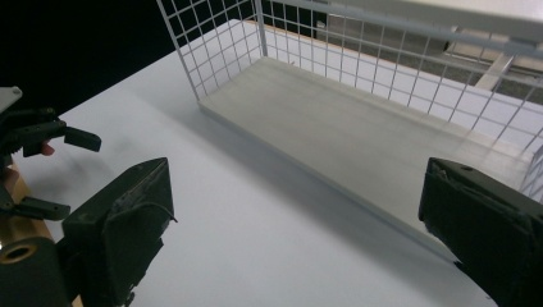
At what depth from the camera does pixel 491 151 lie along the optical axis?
294mm

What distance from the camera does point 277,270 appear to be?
10.22 inches

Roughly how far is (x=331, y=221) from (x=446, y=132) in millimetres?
173

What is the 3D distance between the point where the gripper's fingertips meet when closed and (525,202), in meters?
0.070

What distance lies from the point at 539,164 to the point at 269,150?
0.281 metres

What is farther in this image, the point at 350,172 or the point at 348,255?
the point at 350,172

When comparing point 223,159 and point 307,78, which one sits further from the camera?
point 307,78

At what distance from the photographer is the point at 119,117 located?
44.9cm

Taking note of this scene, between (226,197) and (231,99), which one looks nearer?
(226,197)

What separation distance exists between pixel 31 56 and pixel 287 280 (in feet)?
2.981

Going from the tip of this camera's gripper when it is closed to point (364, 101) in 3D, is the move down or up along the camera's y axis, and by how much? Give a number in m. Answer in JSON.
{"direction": "up", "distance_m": 0.075}

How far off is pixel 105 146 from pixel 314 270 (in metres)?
0.341

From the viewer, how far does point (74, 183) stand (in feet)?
1.202

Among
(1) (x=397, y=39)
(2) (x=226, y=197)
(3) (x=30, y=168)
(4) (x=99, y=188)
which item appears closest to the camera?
(2) (x=226, y=197)

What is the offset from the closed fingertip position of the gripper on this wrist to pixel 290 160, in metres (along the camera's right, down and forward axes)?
(0.014, 0.002, 0.221)

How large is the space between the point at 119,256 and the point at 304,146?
282 mm

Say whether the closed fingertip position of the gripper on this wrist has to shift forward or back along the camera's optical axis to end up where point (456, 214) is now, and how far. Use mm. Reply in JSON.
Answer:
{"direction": "back", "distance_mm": 36}

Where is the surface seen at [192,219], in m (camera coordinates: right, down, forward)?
(-0.087, 0.074, 0.308)

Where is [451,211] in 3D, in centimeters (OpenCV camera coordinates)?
(5.1, 1.7, 7.8)

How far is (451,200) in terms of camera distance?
7.7cm

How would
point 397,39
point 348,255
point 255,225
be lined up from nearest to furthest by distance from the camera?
point 348,255
point 255,225
point 397,39

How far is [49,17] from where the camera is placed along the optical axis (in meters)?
0.721

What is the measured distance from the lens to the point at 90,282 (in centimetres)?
6.0

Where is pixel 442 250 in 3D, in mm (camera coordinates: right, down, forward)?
(150, 85, 242)

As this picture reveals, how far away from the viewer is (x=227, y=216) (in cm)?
30.4

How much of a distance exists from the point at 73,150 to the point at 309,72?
1.224 feet

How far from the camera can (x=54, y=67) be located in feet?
2.541
